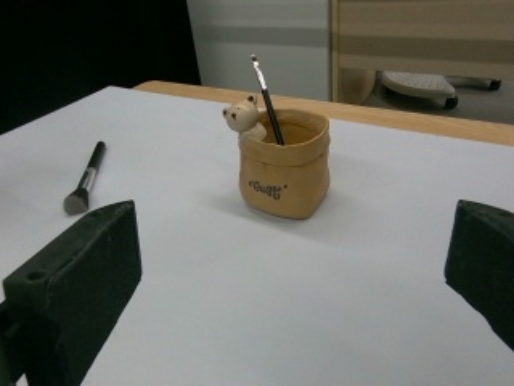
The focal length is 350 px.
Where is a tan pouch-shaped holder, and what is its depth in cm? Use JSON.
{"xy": [283, 180], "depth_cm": 28.7}
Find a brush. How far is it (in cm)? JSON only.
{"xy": [76, 203], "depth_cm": 35.5}
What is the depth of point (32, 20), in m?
1.148
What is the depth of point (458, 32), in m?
1.224
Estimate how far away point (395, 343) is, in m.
0.212
